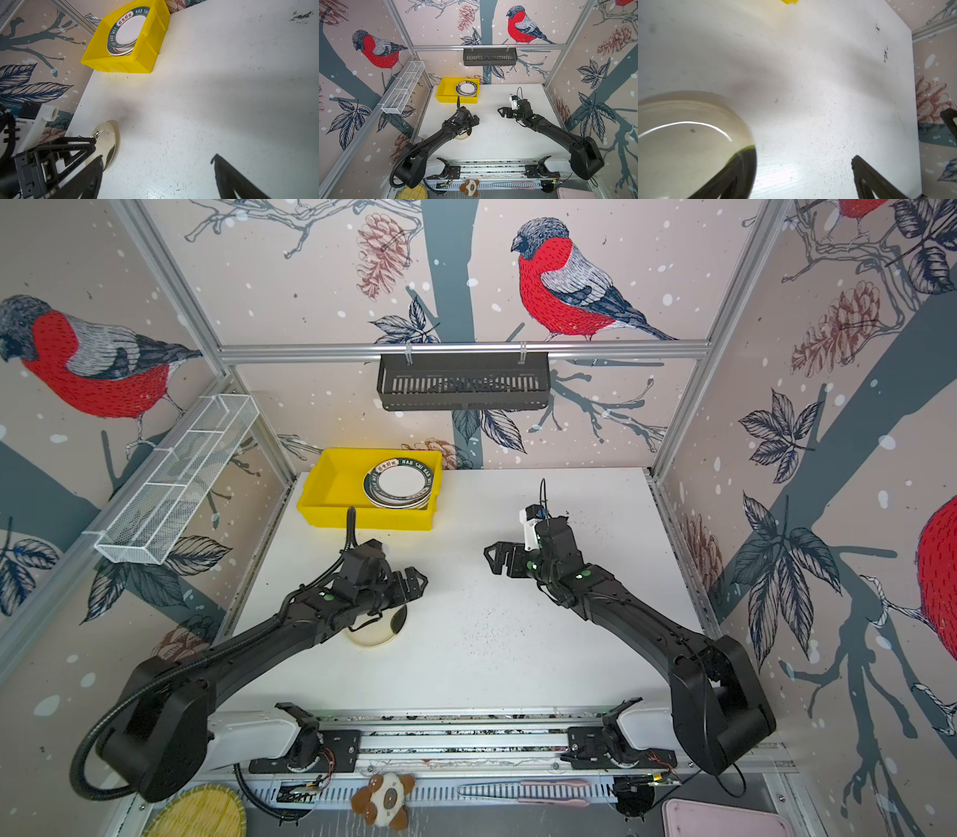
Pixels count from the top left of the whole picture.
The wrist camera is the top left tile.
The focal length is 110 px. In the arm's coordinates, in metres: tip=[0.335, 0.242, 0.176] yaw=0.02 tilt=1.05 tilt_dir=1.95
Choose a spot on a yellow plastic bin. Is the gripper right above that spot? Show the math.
Yellow plastic bin: pixel (148, 51)
Going straight down, the gripper lands at: (202, 160)
Gap right in the image: about -0.096 m
Gap up in the image: about 0.279 m
Image right, in the arm's axes = (cos(yaw), sin(yaw)) = (cos(0.02), sin(0.02)) = (1.000, 0.020)
Image up, in the arm's axes = (-sin(yaw), cos(yaw)) = (-0.020, 1.000)
Move = gap right * image right + gap up * image up = -0.096 * (1.000, 0.020) + 0.279 * (-0.020, 1.000) = (-0.102, 0.277) m
Target = tip + move = (0.335, 0.242) + (-0.102, 0.277) = (0.233, 0.519) m
Length of the move = sqrt((-0.102)^2 + 0.277^2) = 0.295 m
Lined up (within 0.02 m)? 0.295 >= 0.02, so no
